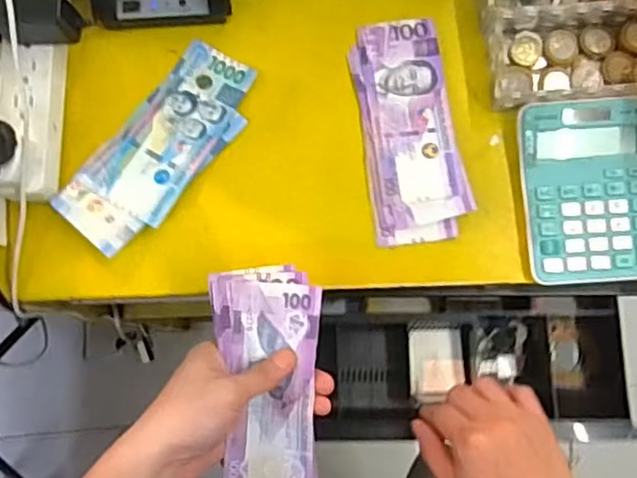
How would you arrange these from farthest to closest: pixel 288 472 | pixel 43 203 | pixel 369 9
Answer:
1. pixel 369 9
2. pixel 43 203
3. pixel 288 472

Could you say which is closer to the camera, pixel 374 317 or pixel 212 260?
pixel 212 260

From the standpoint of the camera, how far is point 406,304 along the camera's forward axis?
2.007 ft

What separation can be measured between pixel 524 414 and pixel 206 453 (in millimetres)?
235

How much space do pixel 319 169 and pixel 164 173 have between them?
12.9 centimetres

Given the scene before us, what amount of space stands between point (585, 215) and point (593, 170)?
38 millimetres

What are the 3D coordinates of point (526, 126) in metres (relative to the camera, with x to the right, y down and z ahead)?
(0.167, -0.090, 0.547)

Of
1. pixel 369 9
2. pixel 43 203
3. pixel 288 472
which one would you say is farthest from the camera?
pixel 369 9

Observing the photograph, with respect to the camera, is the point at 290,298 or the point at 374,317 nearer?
the point at 290,298

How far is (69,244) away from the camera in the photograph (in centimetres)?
53.8

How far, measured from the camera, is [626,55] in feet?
1.850

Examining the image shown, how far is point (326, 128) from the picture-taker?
565mm

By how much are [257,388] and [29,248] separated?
0.756 ft

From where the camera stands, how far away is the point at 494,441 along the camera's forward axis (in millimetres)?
465

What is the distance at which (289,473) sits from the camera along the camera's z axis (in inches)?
18.74

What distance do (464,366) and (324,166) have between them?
21.5cm

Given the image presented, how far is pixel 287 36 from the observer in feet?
1.878

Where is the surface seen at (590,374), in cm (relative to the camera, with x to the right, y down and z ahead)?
(24.2, 12.2, 60.3)

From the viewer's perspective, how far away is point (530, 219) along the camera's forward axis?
54.0cm

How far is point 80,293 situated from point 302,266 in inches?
7.24

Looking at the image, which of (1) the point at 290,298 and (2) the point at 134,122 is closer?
(1) the point at 290,298

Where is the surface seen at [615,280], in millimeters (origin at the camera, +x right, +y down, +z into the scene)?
(234, 34, 539)

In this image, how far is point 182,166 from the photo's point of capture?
0.546 meters
